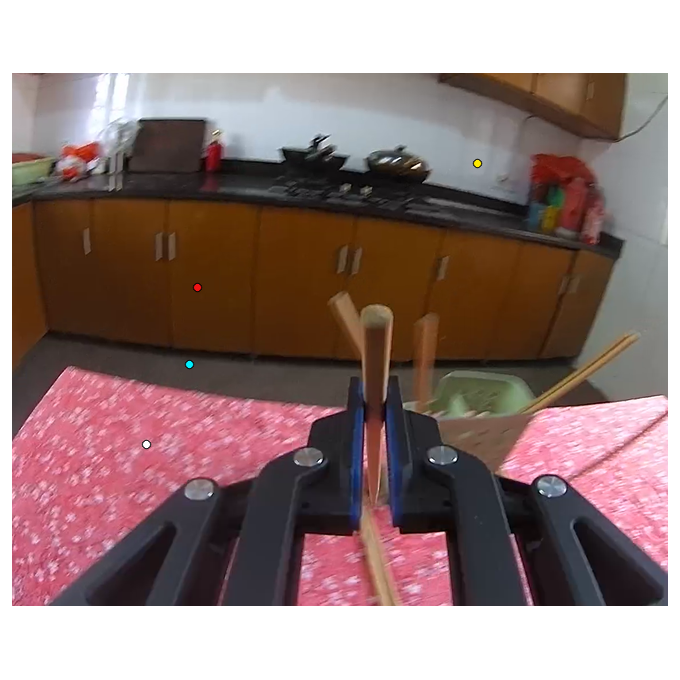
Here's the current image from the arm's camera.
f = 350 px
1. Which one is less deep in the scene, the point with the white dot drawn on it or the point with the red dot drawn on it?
The point with the white dot drawn on it
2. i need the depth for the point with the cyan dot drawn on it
5.0 feet
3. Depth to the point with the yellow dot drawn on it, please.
5.8 feet
